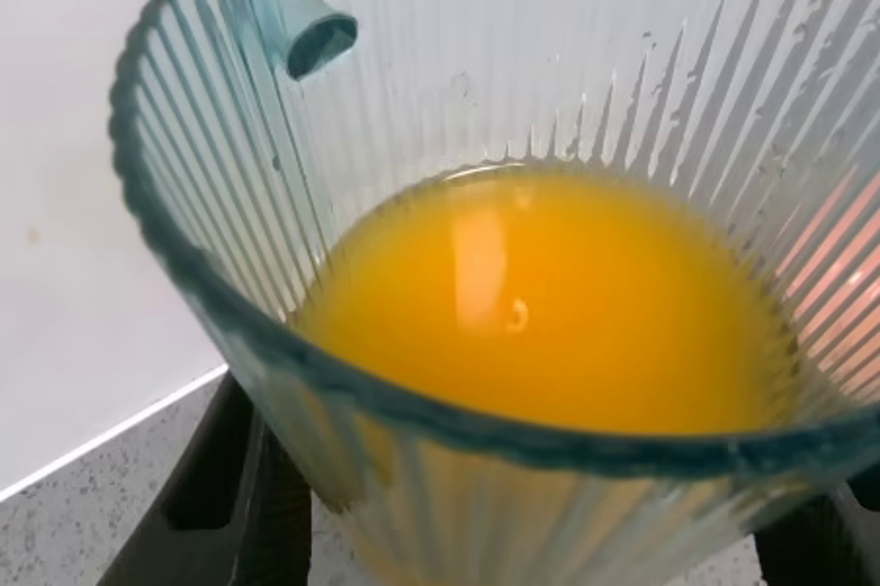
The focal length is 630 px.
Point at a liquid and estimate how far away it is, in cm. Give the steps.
Pixel: (532, 293)
Opposite edges: (336, 253), (794, 344)
Size in pixels = sqrt((794 - 336)^2 + (344 - 253)^2) = 467 px
Actual size: about 7.9 cm
Distance from the camera = focal length * actual size / size in pixels = 630 * 7.9 / 467 = 10.7 cm
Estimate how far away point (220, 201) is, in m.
0.08
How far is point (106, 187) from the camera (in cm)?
23.8
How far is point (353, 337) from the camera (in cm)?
11.0
